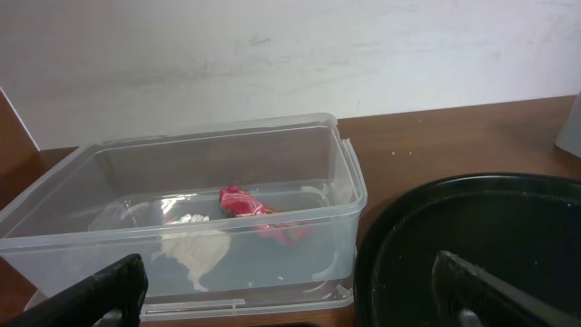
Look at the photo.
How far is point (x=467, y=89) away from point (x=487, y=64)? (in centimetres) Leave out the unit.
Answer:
5.6
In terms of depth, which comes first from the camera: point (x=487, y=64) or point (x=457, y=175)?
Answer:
point (x=457, y=175)
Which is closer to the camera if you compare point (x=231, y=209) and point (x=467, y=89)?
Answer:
point (x=231, y=209)
